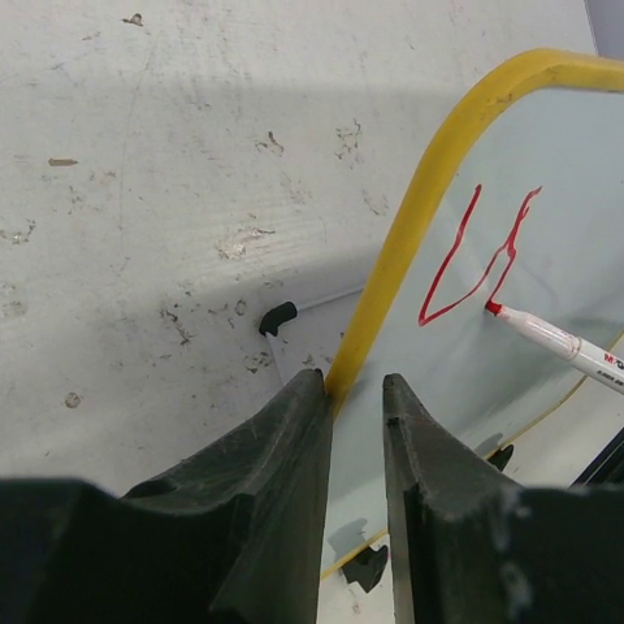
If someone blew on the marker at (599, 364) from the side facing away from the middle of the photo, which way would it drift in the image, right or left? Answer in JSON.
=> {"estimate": "left"}
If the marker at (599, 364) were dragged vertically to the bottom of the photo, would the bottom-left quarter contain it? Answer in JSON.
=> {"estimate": "no"}
